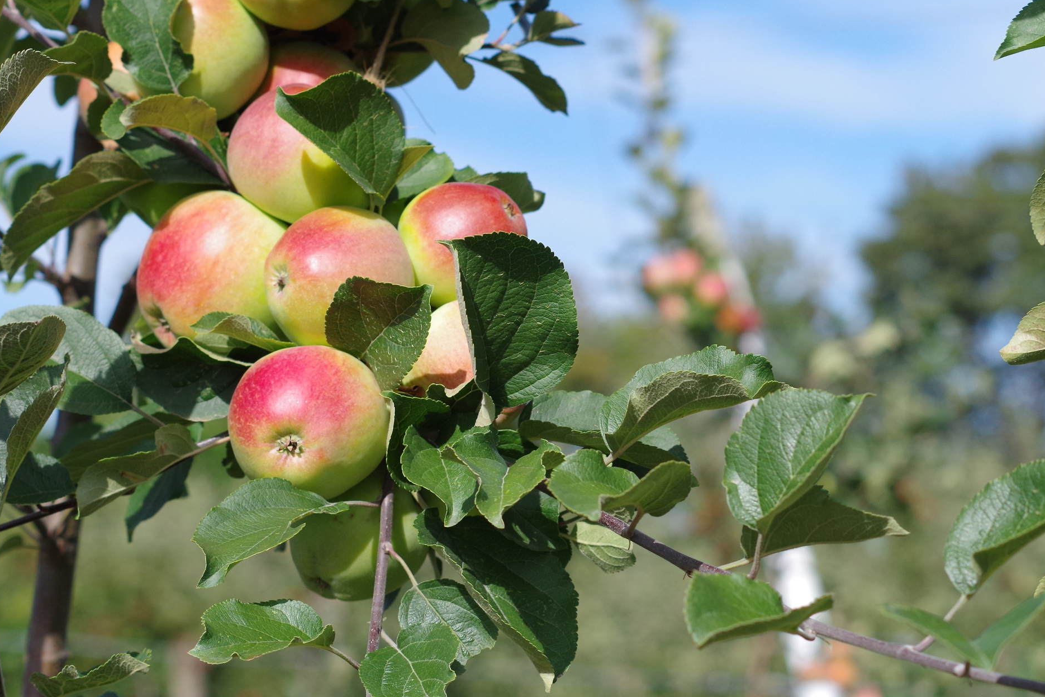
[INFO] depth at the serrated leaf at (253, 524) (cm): 56.9
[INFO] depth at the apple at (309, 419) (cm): 59.0
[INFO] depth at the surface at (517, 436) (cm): 61.4
